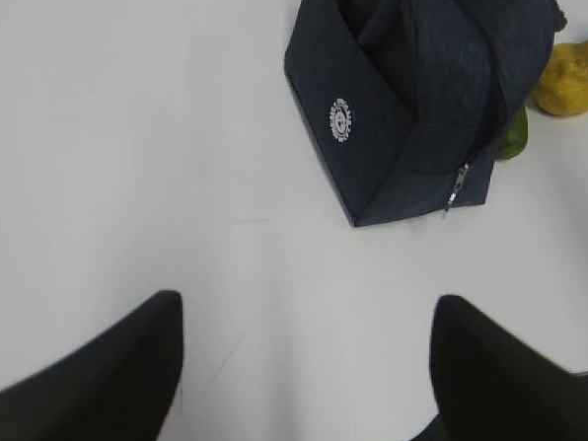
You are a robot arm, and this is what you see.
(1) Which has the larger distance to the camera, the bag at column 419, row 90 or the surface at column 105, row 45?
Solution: The surface at column 105, row 45
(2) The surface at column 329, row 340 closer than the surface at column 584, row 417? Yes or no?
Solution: No
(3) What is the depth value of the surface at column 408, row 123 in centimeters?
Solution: 19.7 cm
